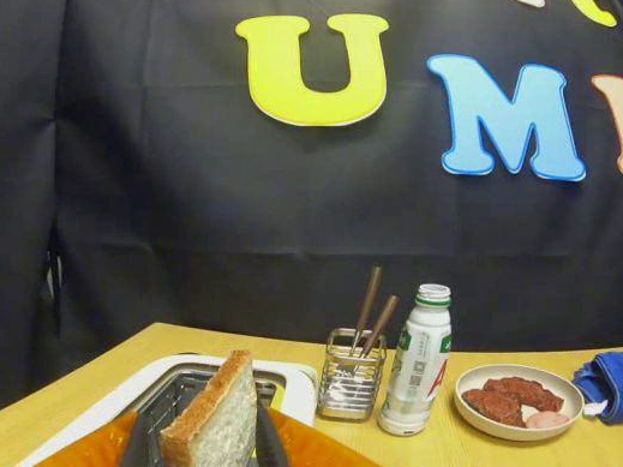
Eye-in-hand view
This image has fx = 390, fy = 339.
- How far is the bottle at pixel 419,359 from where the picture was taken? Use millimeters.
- ~407 mm.
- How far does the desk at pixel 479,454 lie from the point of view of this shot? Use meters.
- ~0.369 m.
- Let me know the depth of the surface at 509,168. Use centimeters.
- ~71.9 cm.
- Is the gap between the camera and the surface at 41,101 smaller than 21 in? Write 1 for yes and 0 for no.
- 0
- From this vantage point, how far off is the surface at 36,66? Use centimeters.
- ~65.2 cm.
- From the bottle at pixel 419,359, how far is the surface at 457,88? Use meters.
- ~0.611 m.
